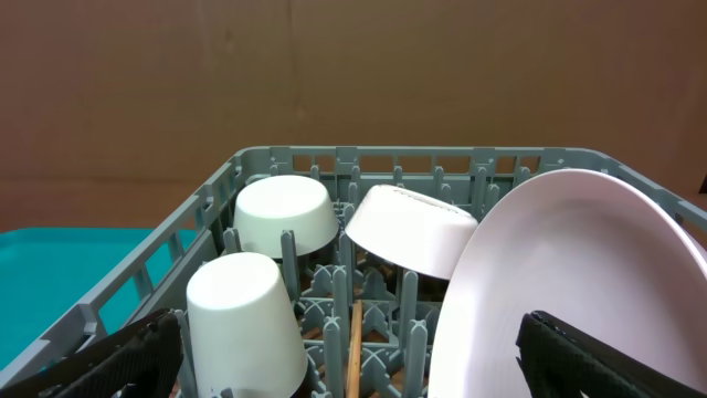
Aligning the TCP with the plate at 563,265 requires a shift to the right.
The forward distance from the fingertips along the approach axis to the plate at 563,265 is 84 millimeters.
